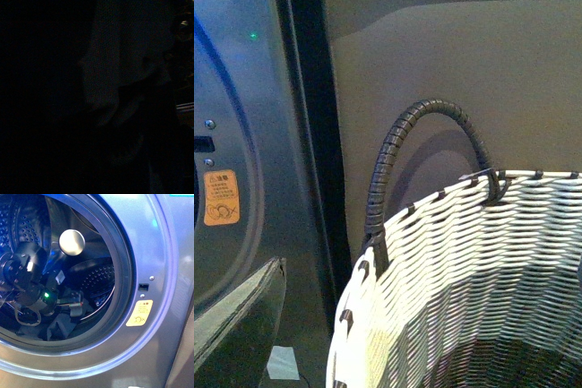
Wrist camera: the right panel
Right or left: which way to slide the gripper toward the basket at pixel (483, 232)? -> right
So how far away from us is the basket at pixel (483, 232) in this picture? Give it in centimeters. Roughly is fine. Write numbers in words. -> thirty-five centimetres
